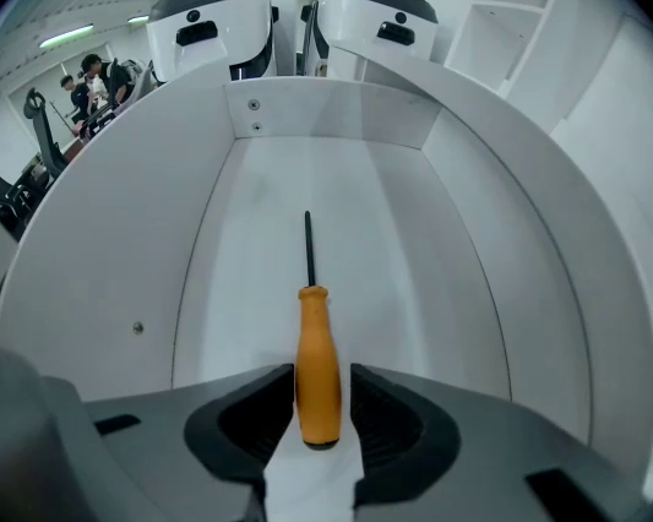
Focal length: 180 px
The distance between the camera and the orange-handled screwdriver seen at x=320, y=364 comes out to 9.2 cm.
The distance between the camera and the open white drawer seen at x=227, y=249 comes out to 14.6 cm.
The distance between the camera and pixel x=479, y=279 comes out to 15.7 cm.
